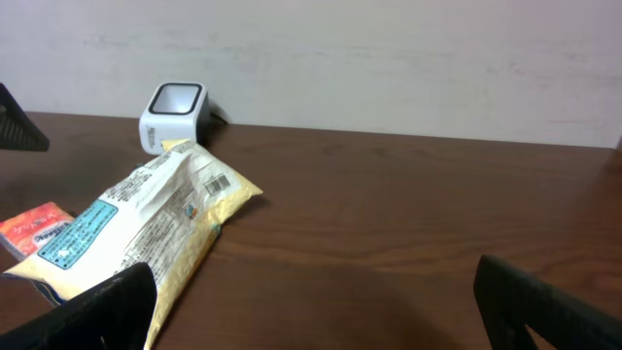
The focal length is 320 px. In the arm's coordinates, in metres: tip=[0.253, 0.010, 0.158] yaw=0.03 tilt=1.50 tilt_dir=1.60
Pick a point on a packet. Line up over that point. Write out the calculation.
Packet: at (156, 217)
Spot straight below the gripper: below the image
Offset right in the image: about -0.132 m
Offset up in the image: about 0.159 m
Image right, in the arm's axes = (cos(yaw), sin(yaw)) = (cos(0.03), sin(0.03)) = (1.000, 0.030)
Image up, in the arm's axes = (-sin(yaw), cos(yaw)) = (-0.030, 1.000)
Move = offset right * image right + offset up * image up = -0.132 * (1.000, 0.030) + 0.159 * (-0.030, 1.000) = (-0.137, 0.155) m
Target = tip + move = (0.253, 0.010) + (-0.137, 0.155) = (0.116, 0.165) m
Distance to move = sqrt((-0.137)^2 + 0.155^2) = 0.207 m
Lined up before moving (within 0.02 m)? 0.207 >= 0.02, so no
